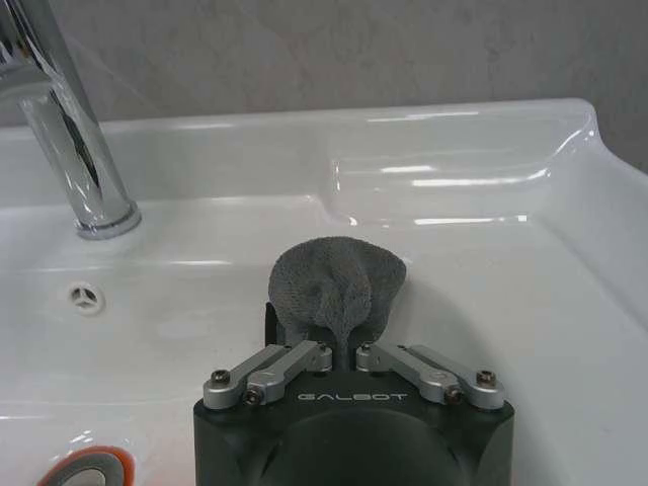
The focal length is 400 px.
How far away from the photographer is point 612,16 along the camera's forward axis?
301 millimetres

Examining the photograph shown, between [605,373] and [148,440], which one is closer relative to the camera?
[605,373]

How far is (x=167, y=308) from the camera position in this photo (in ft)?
0.967

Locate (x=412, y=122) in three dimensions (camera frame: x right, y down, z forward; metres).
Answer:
(0.079, -0.104, 0.327)

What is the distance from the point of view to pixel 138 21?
304 millimetres

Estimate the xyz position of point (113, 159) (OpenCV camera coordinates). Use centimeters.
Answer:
(-17.6, -7.5, 33.8)

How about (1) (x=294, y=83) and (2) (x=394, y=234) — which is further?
(1) (x=294, y=83)

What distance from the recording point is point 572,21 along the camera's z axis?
0.994 ft

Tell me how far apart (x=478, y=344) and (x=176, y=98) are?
302 mm

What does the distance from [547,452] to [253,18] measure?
1.087 ft

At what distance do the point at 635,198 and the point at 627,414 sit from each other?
0.150 m

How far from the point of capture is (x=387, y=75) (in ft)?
1.067

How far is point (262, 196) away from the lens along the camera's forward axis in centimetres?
35.1

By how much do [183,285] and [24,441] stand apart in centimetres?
17.6

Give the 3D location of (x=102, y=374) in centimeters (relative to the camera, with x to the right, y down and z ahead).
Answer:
(-17.3, 10.2, 31.3)

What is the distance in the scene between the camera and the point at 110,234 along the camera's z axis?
0.312 metres

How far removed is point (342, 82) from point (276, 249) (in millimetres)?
153

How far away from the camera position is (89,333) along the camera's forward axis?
0.303 m

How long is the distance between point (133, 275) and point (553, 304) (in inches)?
11.00

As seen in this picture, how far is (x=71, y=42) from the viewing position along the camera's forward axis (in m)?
0.311
